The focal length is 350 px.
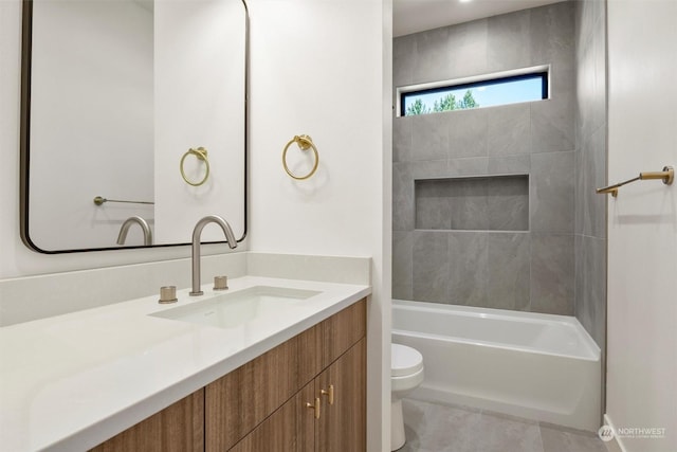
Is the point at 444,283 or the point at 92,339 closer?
the point at 92,339

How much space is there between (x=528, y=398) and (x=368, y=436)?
1.30m

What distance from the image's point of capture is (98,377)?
1.76ft

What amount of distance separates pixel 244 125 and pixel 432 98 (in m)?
2.20

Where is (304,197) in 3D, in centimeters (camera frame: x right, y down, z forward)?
(-15, -12, 148)

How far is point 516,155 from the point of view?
109 inches

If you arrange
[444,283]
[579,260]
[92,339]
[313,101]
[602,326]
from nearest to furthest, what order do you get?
[92,339] → [313,101] → [602,326] → [579,260] → [444,283]

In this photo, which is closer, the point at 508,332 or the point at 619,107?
the point at 619,107

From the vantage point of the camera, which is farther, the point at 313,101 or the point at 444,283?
the point at 444,283

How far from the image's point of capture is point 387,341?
4.62 ft

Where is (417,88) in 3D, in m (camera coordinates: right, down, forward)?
(0.73, -1.28, 3.22)

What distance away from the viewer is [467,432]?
193cm

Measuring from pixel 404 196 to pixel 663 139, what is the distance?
205cm

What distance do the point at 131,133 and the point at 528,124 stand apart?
275cm

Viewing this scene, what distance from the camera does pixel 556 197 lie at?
105 inches

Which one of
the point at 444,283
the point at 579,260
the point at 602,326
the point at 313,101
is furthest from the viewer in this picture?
the point at 444,283

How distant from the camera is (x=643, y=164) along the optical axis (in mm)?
1372

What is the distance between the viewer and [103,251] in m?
1.03

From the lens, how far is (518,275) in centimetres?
280

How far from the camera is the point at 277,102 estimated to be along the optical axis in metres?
1.53

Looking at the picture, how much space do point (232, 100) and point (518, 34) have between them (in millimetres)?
2498

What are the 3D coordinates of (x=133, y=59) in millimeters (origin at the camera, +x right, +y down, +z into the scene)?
(-663, -538, 1121)

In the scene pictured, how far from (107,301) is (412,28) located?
3117mm
